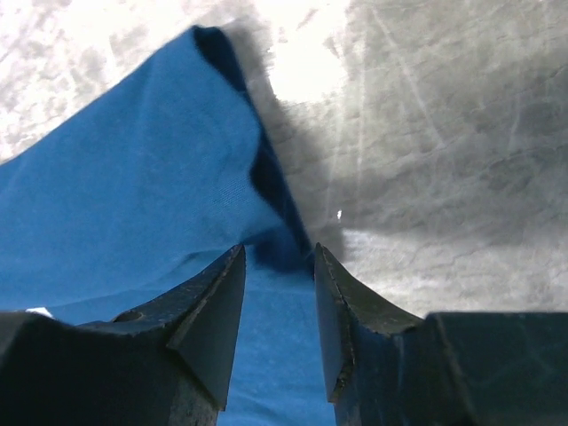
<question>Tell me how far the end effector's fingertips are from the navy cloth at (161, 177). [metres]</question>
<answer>0.078</answer>
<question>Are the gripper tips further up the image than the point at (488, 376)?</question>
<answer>yes</answer>
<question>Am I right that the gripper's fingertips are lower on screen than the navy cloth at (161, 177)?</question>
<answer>yes</answer>
